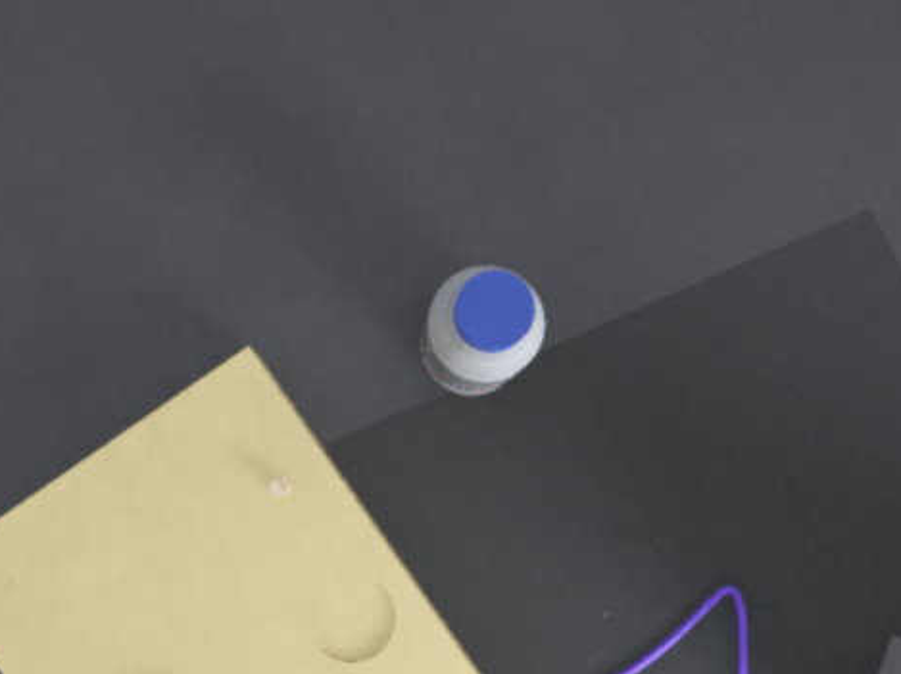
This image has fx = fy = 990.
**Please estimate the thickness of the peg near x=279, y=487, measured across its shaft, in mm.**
7

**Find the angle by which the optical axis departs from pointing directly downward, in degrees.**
10

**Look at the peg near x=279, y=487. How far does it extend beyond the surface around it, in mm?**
11

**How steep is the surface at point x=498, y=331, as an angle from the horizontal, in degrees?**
0

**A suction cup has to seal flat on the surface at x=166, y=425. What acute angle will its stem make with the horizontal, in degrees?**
90

